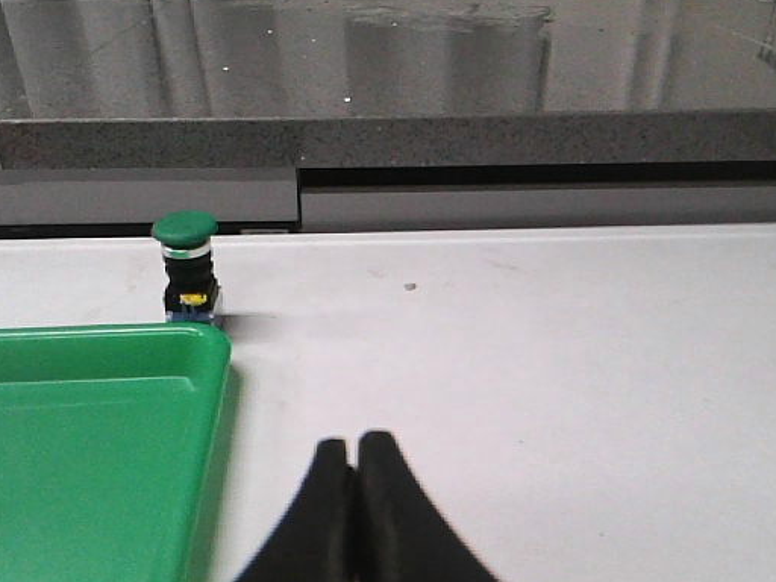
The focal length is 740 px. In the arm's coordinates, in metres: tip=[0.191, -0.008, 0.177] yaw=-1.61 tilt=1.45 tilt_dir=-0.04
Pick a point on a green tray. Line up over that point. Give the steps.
Green tray: pixel (40, 456)
Going straight down, the gripper lands: below the image
Error right in the image ≈ -0.162 m
Error up in the image ≈ 0.203 m
Image right, in the arm's axes = (cos(yaw), sin(yaw)) = (cos(-1.61), sin(-1.61)) = (-0.039, -0.999)
Image up, in the arm's axes = (-sin(yaw), cos(yaw)) = (0.999, -0.039)
Move = error right × image right + error up × image up = -0.162 × (-0.039, -0.999) + 0.203 × (0.999, -0.039) = (0.209, 0.154) m
New position = tip + move = (0.191, -0.008) + (0.209, 0.154) = (0.400, 0.146) m
Distance to move = √(0.209² + 0.154²) = 0.260 m
Already lined up (within 0.02 m)? 0.260 ≥ 0.02, so no
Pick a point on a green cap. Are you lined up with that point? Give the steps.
Green cap: pixel (188, 229)
Going straight down, the gripper lands: below the image
Error right in the image ≈ -0.100 m
Error up in the image ≈ 0.309 m
Image right, in the arm's axes = (cos(yaw), sin(yaw)) = (cos(-1.61), sin(-1.61)) = (-0.039, -0.999)
Image up, in the arm's axes = (-sin(yaw), cos(yaw)) = (0.999, -0.039)
Move = error right × image right + error up × image up = -0.100 × (-0.039, -0.999) + 0.309 × (0.999, -0.039) = (0.313, 0.088) m
New position = tip + move = (0.191, -0.008) + (0.313, 0.088) = (0.504, 0.080) m
Distance to move = √(0.313² + 0.088²) = 0.325 m
Lined up (within 0.02 m)? 0.325 ≥ 0.02, so no
